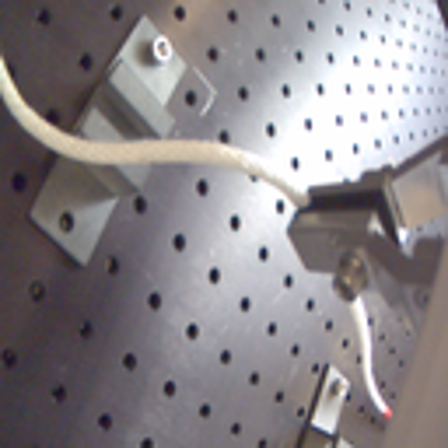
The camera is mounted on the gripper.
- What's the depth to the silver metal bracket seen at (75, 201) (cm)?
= 14.0
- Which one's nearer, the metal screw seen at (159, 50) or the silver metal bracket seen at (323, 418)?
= metal screw
